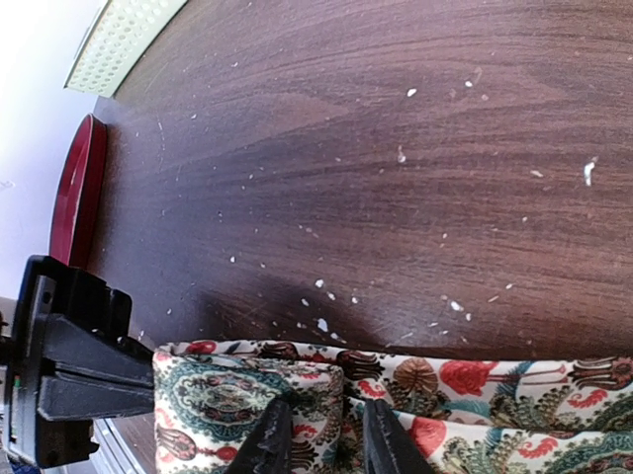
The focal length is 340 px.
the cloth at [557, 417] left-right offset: 6.1 centimeters to the right.
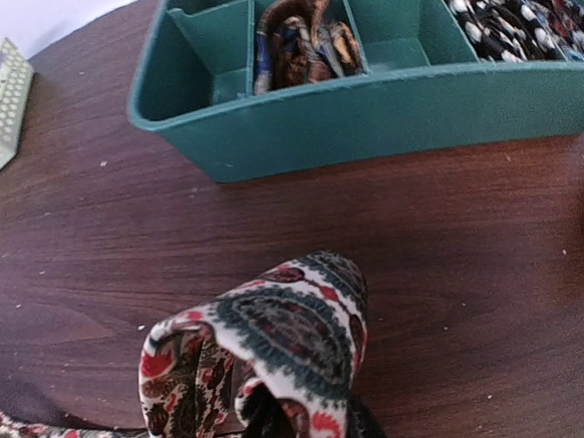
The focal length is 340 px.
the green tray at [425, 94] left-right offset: 5.2 centimeters to the right.
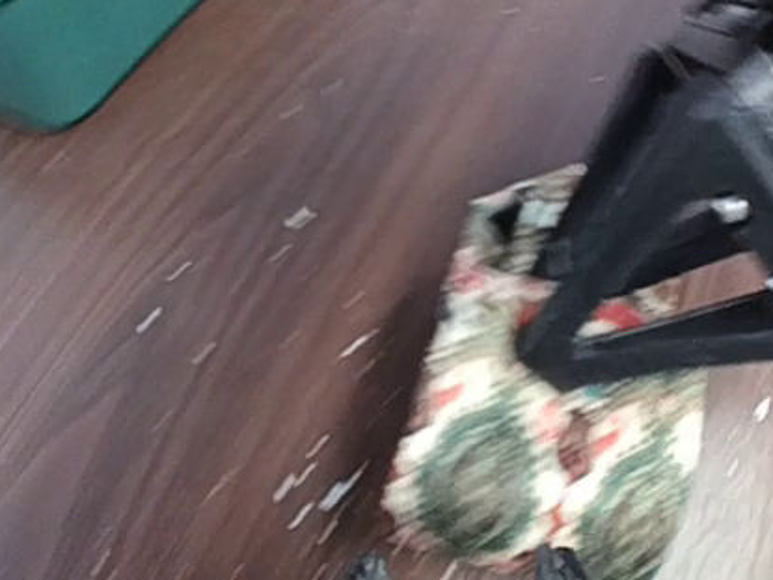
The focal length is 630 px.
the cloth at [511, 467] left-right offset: 1.1 centimeters to the right.
